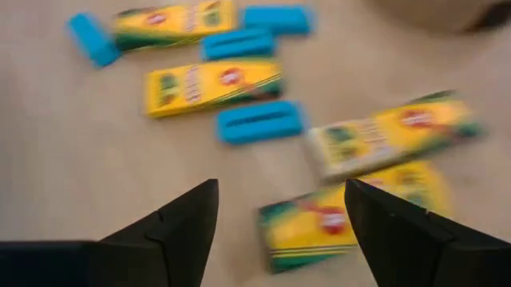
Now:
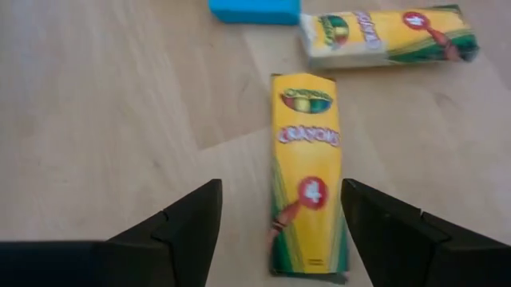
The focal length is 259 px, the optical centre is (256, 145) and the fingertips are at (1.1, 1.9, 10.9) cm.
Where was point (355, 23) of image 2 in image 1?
[360, 133]
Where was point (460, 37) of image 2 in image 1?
[462, 126]
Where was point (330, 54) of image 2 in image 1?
[343, 169]
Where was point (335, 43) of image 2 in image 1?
[346, 158]
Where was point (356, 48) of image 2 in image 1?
[366, 158]
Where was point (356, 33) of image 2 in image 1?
[363, 144]
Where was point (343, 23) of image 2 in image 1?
[349, 135]
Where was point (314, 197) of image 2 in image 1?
out of view
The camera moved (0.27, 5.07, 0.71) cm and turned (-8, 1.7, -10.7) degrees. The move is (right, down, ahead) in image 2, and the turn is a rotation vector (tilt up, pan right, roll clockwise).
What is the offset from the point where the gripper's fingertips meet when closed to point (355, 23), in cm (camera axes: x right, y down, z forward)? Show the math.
Match in image 1: (360, 133)
Lens distortion: small
Without the rotation = (360, 133) rotated by (8, -1.7, 10.7) degrees = (356, 116)
Shift in y = 116 - 23 = 93 px
Pixels from centre = 116 - 145 = -29 px
Depth = (focal length · move down - pixels from centre · move ahead) / shift = (259 · 5.07 - (-29) · 0.71) / 93 = (1313.13 - (-20.59)) / 93 = 1333.72 / 93 = 14.3 cm
Right of the camera = (x - centre x) · depth / focal length = (355 - 256) · 14.3 / 259 = 5.5 cm
Down from the camera = (y - centre y) · depth / focal length = (23 - 145) · 14.3 / 259 = -6.7 cm
Offset = (right, down, depth) - fingertips = (5.5, -6.7, 14.3) - (1.1, 1.9, 10.9) = (4.4, -8.6, 3.4) cm
Would closing now pinch that exact spot? no
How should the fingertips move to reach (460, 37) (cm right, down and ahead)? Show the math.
Match in image 1: (462, 126)
Lens distortion: small
Without the rotation = (462, 126) rotated by (8, -1.7, 10.7) degrees = (455, 128)
Shift in y = 128 - 37 = 91 px
Pixels from centre = 128 - 145 = -17 px
Depth = (focal length · move down - pixels from centre · move ahead) / shift = (259 · 5.07 - (-17) · 0.71) / 91 = (1313.13 - (-12.07)) / 91 = 1325.2 / 91 = 14.6 cm
Right of the camera = (x - centre x) · depth / focal length = (460 - 256) · 14.6 / 259 = 11.5 cm
Down from the camera = (y - centre y) · depth / focal length = (37 - 145) · 14.6 / 259 = -6.1 cm
Offset = (right, down, depth) - fingertips = (11.5, -6.1, 14.6) - (1.1, 1.9, 10.9) = (10.4, -8.0, 3.7) cm
Would closing now pinch that exact spot? no
